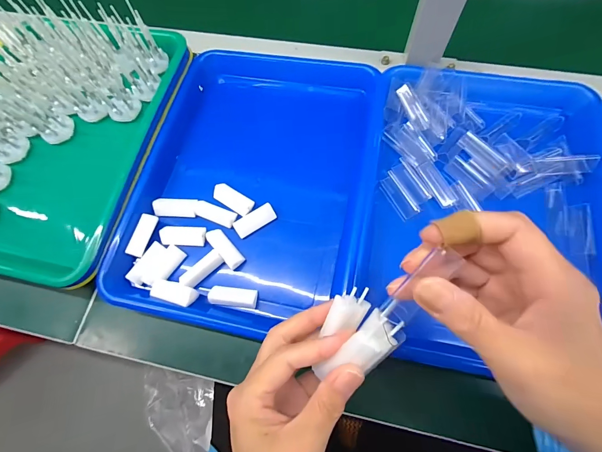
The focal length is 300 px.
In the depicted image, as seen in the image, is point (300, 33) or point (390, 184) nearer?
point (390, 184)

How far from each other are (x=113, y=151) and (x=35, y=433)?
1.238 metres

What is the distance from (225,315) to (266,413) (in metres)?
0.126

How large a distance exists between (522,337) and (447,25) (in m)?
0.330

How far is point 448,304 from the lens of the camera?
0.161 meters

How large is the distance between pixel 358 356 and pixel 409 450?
1.265 feet

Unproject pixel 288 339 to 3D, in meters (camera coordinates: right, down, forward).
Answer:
(-0.009, 0.084, 0.227)

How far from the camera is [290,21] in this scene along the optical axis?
122.7 centimetres

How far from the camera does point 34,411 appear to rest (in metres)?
1.038

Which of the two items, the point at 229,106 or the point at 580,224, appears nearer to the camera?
the point at 580,224

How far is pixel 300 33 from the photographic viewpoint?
1.264m

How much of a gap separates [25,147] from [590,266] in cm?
63.3

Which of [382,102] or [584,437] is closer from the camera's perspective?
[584,437]

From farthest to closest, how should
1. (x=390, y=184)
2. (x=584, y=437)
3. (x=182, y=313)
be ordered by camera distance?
1. (x=390, y=184)
2. (x=182, y=313)
3. (x=584, y=437)

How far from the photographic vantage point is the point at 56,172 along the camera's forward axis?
371mm

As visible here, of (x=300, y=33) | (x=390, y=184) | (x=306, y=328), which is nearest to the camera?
(x=306, y=328)

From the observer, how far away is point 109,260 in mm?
308

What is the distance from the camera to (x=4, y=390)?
0.965m

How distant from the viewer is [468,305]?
0.517ft

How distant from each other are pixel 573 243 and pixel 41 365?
1.423m

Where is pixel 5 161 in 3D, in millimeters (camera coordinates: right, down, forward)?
(-343, -75, 352)

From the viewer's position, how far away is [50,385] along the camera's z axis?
1.068 metres

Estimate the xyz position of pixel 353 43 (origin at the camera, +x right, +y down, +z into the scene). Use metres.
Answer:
(0.216, -0.752, 1.252)
